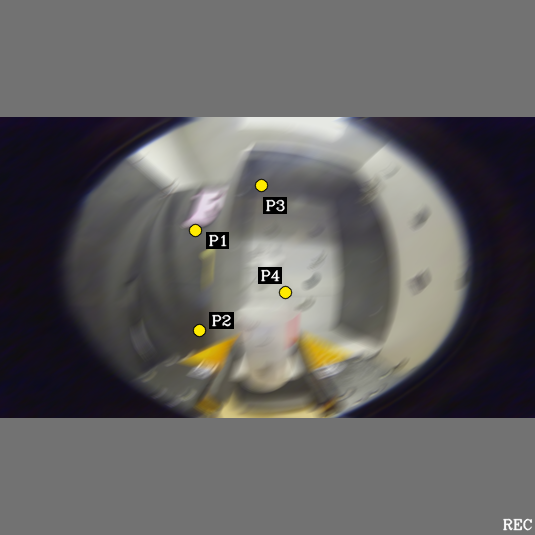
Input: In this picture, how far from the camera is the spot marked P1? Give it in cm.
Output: 67.8 centimeters
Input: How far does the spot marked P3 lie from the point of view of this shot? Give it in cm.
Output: 42.7 centimeters
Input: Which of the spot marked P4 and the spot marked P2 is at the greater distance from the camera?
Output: the spot marked P2
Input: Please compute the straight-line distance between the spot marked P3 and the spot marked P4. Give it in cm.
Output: 51.0 centimeters
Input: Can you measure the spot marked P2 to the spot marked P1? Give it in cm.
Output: 64.0 centimeters
